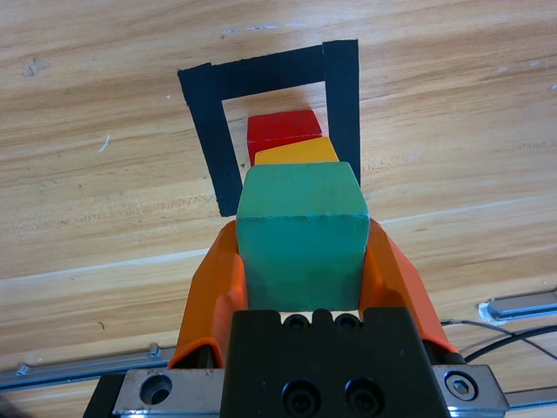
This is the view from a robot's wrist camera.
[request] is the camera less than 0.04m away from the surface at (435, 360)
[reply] no
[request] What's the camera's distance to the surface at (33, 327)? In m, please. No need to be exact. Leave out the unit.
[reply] 0.31
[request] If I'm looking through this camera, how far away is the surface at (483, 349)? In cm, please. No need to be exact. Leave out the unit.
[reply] 36
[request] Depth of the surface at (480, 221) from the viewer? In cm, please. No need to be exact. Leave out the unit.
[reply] 27
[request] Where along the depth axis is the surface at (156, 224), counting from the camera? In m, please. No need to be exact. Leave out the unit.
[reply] 0.25
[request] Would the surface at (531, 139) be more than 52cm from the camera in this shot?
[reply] no
